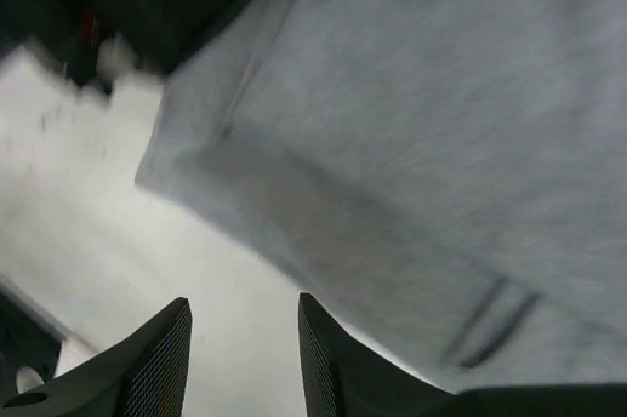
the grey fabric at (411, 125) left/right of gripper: Right
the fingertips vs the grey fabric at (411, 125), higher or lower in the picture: Lower
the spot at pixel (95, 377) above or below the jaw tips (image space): Below
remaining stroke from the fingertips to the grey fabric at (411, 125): 0.063 metres
